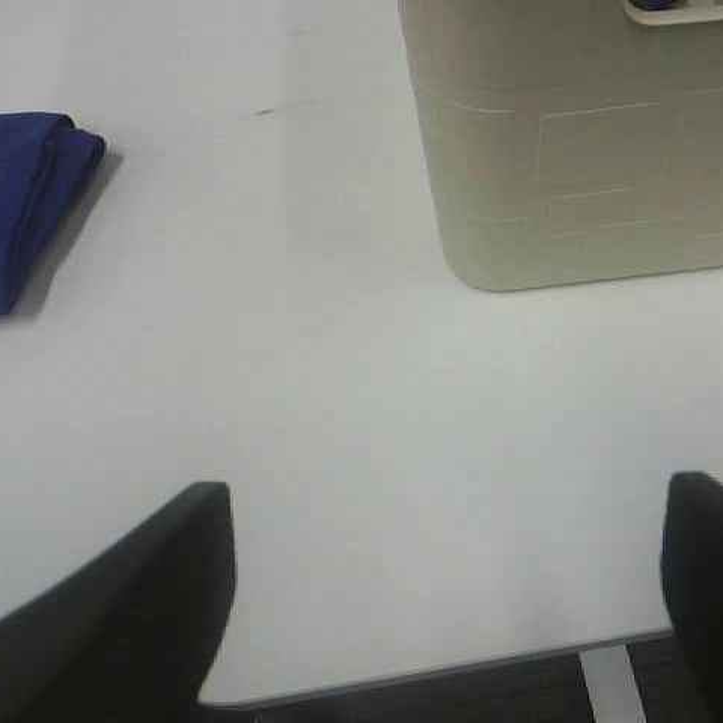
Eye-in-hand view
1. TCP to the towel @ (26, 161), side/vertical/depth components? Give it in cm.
21.4 to the left, 1.4 up, 31.3 forward
